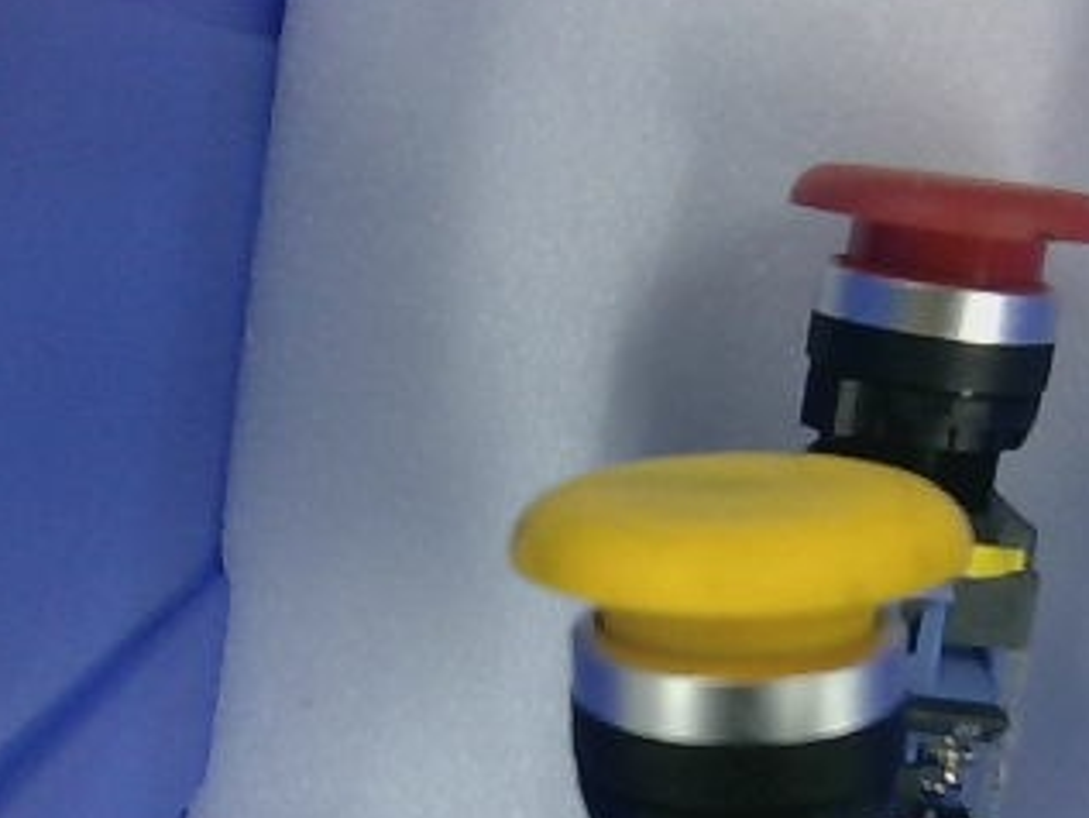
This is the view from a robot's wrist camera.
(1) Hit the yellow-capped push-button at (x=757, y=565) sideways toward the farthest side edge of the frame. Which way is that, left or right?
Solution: left
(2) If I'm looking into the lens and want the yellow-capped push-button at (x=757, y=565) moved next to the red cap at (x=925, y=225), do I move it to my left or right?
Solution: left
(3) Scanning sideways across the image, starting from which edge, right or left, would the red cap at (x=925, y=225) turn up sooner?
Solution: right
